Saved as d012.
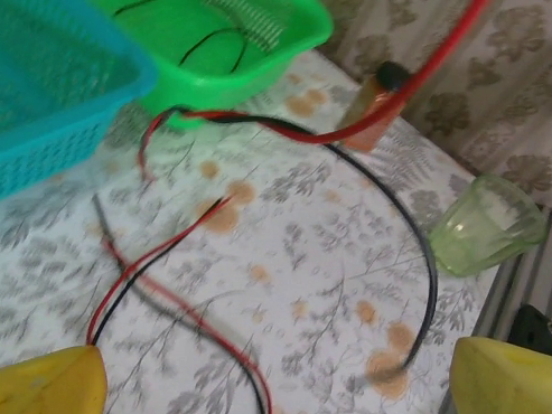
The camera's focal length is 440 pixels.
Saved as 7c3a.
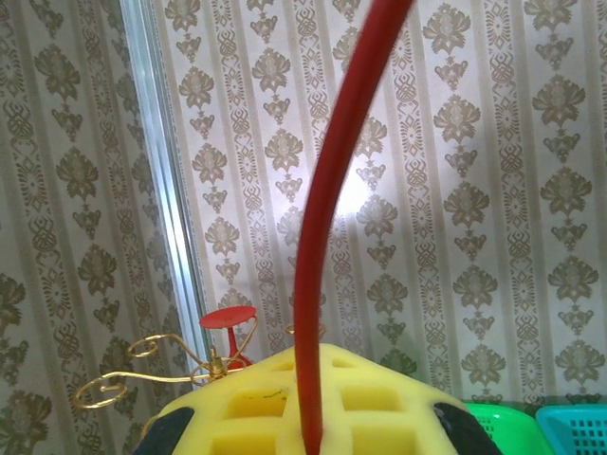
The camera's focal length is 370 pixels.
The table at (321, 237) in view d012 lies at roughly 43.5 cm from the camera.
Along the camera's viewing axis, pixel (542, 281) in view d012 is 52.0 cm out.
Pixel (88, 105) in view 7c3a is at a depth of 53.1 cm.
